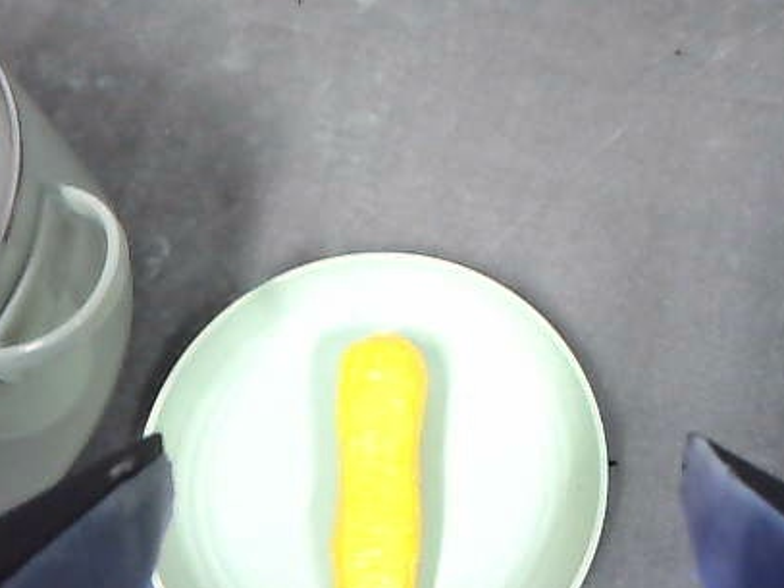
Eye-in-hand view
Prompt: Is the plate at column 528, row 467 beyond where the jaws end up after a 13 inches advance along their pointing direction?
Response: No

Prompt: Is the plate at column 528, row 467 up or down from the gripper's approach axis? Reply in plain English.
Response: In the gripper's frame, pointing straight at the plate at column 528, row 467 requires the gripper to move down.

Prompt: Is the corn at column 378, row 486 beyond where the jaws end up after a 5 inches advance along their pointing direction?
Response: Yes

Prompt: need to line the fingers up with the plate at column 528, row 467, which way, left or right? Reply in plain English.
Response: Relative to my fingers, the plate at column 528, row 467 is on my right.

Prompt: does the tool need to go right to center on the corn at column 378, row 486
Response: No

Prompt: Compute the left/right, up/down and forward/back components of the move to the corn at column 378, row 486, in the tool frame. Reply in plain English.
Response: The fingertips will meet the corn at column 378, row 486 after a gripper-frame move of 0.8 inches to the left, 5.1 inches down and 7.2 inches forward.

